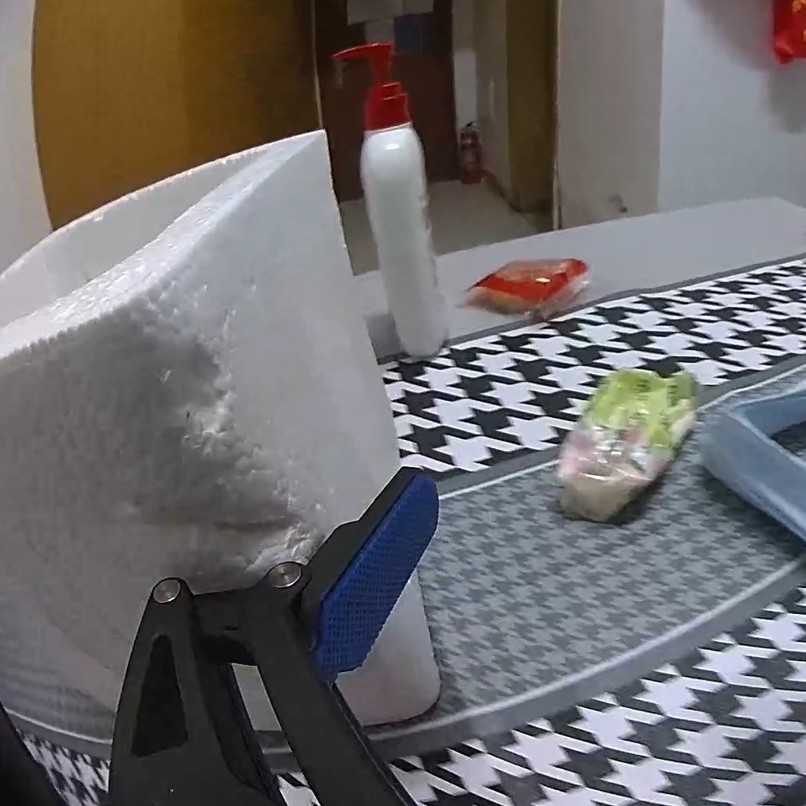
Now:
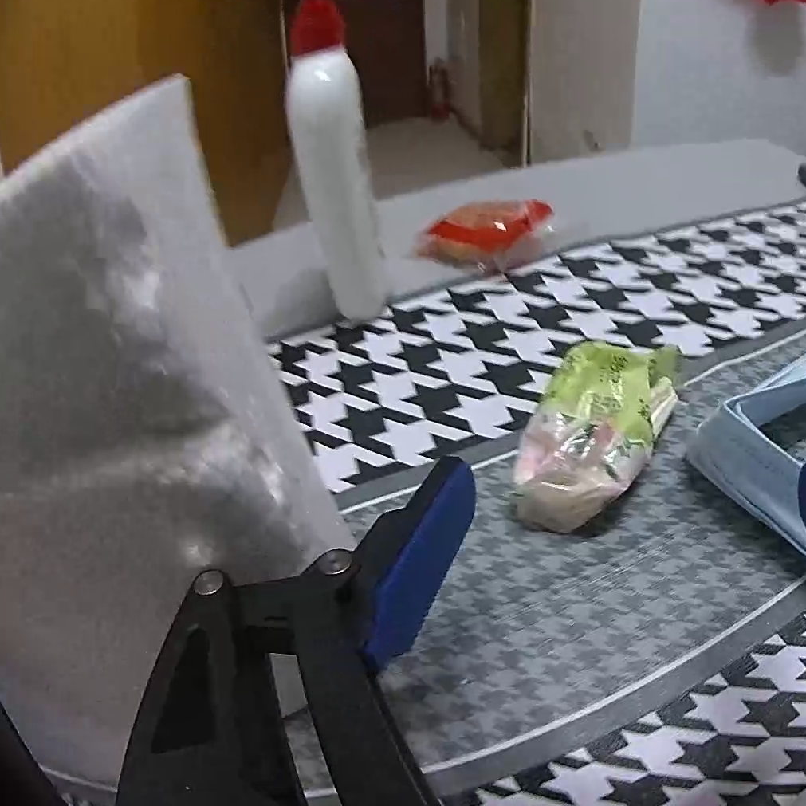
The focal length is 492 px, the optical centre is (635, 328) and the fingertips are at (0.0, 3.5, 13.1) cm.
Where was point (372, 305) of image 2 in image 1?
[432, 345]
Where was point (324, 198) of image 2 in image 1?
[391, 253]
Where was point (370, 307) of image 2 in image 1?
[430, 347]
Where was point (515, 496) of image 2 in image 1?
[558, 490]
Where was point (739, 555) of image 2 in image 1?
[745, 539]
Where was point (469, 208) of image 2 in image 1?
[514, 265]
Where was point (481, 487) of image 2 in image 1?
[528, 487]
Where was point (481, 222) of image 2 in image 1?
[526, 277]
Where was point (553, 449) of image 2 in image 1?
[590, 448]
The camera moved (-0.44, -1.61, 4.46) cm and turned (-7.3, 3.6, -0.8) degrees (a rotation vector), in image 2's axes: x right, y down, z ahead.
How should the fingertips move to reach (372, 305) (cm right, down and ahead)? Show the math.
In image 1: (432, 345)
Lens distortion: too large to triangulate
Depth by eye ≈ 24.7 cm
Right of the camera ≈ -14.7 cm
Down from the camera ≈ -1.3 cm
From the fingertips = (right, down, depth) − fingertips = (-14.7, -1.3, 24.7) − (0.0, 3.5, 13.1) = (-14.7, -4.8, 11.6) cm
Between the fingers? no
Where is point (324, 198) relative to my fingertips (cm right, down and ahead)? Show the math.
In image 1: (391, 253)
Lens distortion: too large to triangulate
Depth by eye ≈ 19.9 cm
Right of the camera ≈ -15.1 cm
Down from the camera ≈ -6.3 cm
From the fingertips = (right, down, depth) − fingertips = (-15.1, -6.3, 19.9) − (0.0, 3.5, 13.1) = (-15.1, -9.8, 6.8) cm
Between the fingers? no
